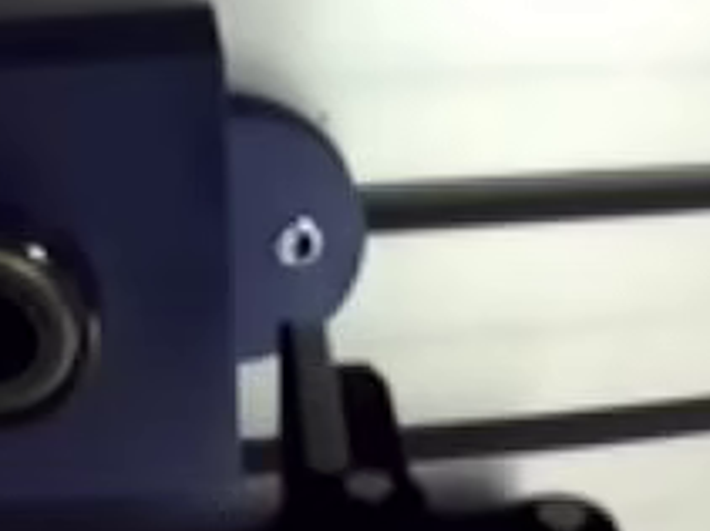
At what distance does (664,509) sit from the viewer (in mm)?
261

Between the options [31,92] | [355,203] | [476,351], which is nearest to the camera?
[31,92]

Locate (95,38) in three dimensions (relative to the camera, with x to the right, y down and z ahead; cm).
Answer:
(-3.8, -3.3, 18.4)

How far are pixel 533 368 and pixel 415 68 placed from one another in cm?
6.4

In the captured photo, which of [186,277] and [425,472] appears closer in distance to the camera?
[186,277]

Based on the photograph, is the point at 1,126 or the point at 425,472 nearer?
the point at 1,126

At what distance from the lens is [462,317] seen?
23.1 cm

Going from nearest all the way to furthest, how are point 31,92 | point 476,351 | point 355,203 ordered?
point 31,92 → point 355,203 → point 476,351

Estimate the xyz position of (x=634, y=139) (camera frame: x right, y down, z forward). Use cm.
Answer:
(4.8, -2.1, 21.9)

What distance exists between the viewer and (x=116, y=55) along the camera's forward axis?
0.18m

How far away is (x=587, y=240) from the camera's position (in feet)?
0.75

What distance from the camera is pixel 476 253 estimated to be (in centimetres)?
22.6

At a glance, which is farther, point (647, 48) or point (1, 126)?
point (647, 48)

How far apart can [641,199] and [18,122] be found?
11.3 cm

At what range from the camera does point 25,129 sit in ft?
0.58

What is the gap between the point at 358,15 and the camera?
20.2cm

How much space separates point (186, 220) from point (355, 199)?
3.2 centimetres

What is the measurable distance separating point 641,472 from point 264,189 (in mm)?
104

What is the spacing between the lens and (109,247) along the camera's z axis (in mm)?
187

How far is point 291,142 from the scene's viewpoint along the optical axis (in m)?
0.20

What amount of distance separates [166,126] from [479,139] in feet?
0.19

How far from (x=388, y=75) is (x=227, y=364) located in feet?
0.17

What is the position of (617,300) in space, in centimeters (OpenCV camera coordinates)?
(4.8, 0.7, 23.5)
